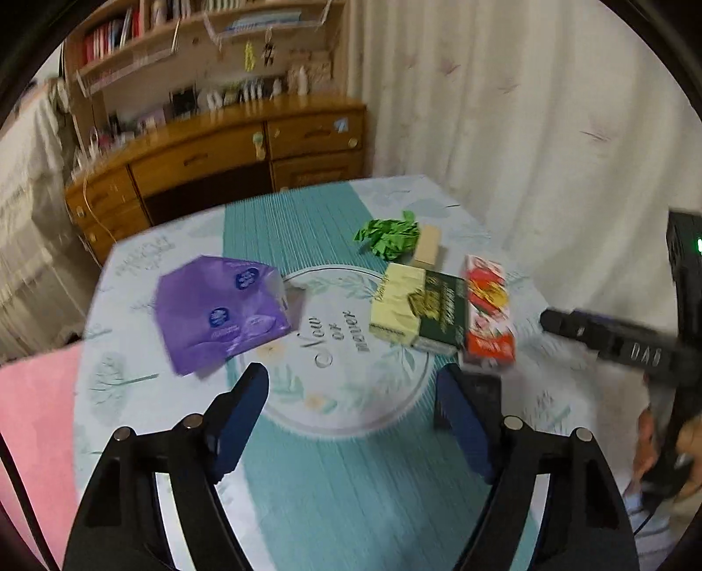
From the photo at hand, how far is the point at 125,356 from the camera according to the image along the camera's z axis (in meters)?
0.234

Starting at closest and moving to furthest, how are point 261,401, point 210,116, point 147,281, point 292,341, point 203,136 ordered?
point 261,401
point 292,341
point 147,281
point 203,136
point 210,116

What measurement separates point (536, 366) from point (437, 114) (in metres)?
0.536

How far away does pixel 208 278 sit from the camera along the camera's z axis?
215 millimetres

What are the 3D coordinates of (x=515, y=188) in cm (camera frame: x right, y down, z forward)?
(27.6, -17.9, 36.6)

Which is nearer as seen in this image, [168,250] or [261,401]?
[261,401]

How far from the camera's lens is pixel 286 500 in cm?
16.8

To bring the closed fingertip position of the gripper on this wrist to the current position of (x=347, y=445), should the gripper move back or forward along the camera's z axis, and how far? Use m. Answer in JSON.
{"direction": "forward", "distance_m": 0.072}

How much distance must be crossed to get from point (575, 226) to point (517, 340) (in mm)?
197

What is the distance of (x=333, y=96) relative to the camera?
84.6cm

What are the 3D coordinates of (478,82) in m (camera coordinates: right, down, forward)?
(0.231, -0.383, 0.333)

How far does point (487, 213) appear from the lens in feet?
1.475

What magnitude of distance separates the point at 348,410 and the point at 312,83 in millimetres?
1214

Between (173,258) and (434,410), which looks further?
(173,258)

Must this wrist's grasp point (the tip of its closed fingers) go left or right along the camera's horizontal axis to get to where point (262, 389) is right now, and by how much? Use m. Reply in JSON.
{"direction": "left", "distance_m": 0.036}

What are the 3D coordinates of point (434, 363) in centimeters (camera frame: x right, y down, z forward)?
(8.2, 6.7, 25.2)

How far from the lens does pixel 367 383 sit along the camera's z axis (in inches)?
9.41

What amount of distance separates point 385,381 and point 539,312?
233mm

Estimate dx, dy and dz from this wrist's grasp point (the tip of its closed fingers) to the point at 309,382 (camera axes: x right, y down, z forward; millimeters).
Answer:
(-37, 44, 108)

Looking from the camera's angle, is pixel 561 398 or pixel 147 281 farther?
pixel 147 281

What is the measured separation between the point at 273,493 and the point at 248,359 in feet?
0.427

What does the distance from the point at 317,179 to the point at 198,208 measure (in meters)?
0.436

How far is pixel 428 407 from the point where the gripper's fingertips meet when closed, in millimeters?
135

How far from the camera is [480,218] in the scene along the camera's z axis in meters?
0.472

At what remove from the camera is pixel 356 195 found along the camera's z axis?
1.456 feet

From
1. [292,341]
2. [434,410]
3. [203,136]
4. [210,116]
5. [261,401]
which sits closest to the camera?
[261,401]

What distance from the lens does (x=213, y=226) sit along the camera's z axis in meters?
0.383
